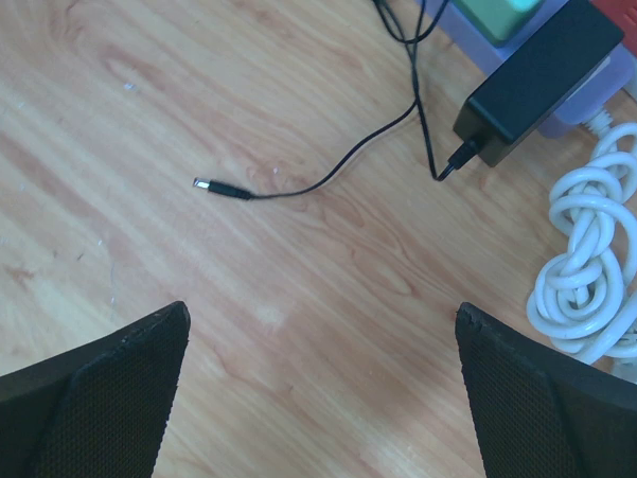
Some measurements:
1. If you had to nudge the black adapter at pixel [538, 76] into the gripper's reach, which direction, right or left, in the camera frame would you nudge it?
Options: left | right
left
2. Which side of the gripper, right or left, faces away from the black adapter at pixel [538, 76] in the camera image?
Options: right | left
left
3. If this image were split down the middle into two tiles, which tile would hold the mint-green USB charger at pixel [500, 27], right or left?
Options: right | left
right
